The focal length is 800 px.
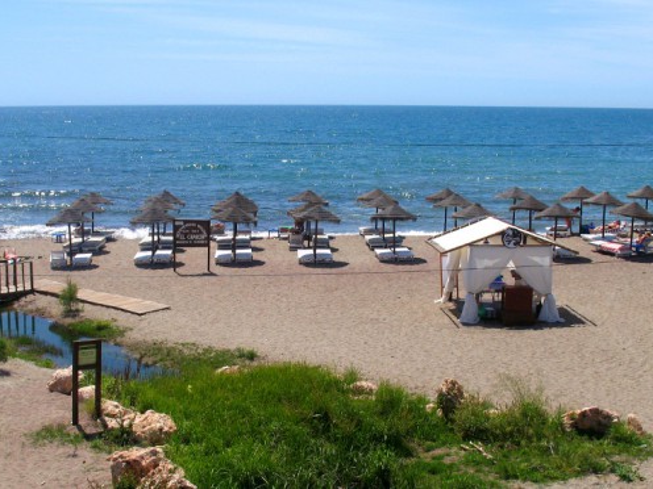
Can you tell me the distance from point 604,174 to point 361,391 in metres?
51.9

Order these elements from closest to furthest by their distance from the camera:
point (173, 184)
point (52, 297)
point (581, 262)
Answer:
point (52, 297) < point (581, 262) < point (173, 184)

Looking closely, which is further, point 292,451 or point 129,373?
point 129,373

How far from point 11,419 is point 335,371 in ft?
16.8

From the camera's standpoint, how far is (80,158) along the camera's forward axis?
70.5 metres

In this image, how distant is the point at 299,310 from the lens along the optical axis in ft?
62.5

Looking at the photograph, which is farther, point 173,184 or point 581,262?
point 173,184

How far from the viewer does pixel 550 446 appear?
10.5 metres

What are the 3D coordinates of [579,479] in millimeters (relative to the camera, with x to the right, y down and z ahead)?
(3043, 2825, 9768)

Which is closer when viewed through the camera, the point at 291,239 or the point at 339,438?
the point at 339,438

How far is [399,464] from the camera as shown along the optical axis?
9628mm

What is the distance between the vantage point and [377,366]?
48.8 ft

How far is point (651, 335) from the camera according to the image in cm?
1697

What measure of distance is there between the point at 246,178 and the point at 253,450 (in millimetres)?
47656

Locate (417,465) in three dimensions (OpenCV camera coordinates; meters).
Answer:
(1.12, 2.72, 9.89)

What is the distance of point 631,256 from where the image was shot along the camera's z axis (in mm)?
25331

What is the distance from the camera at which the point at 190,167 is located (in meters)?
63.2

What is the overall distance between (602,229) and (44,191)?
33.1 m

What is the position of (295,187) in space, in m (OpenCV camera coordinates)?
(-2.00, -3.70, 51.81)

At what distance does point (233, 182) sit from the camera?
5401cm

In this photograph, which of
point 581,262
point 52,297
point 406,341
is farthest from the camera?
point 581,262

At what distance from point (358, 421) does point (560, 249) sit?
1623cm

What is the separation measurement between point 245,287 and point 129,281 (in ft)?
10.9
